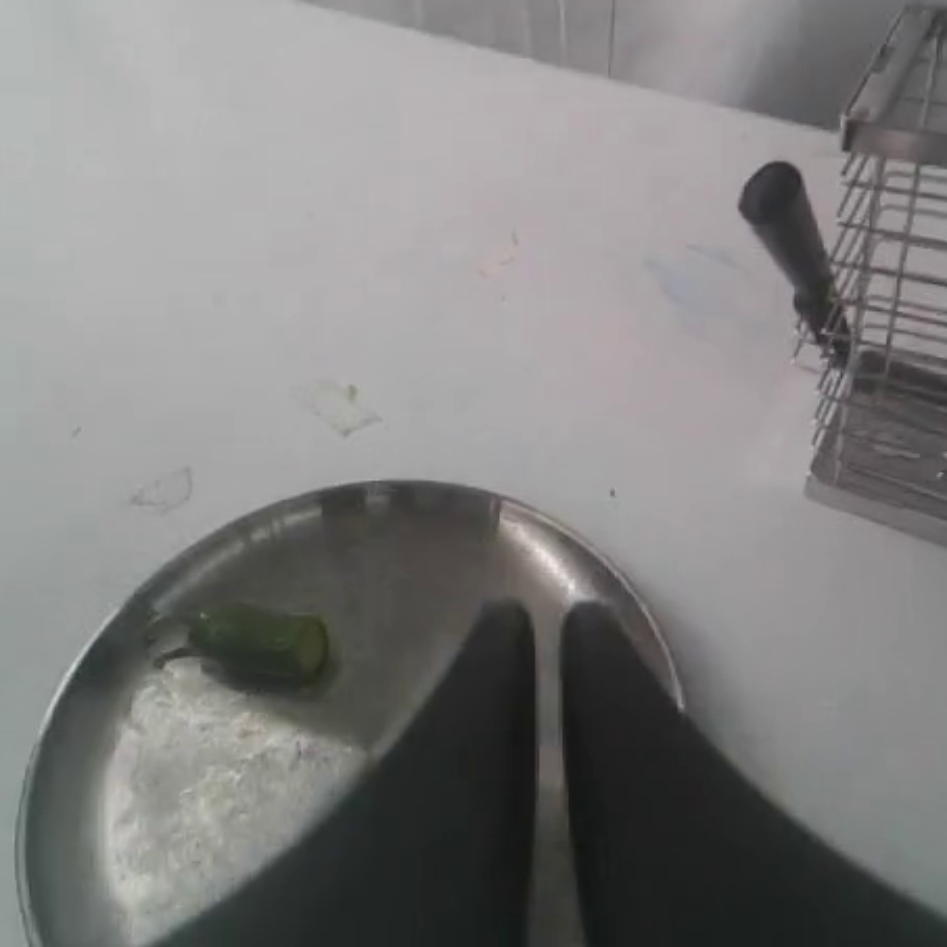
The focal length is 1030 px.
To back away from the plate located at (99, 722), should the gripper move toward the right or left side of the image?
Right
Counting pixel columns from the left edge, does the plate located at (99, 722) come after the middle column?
No
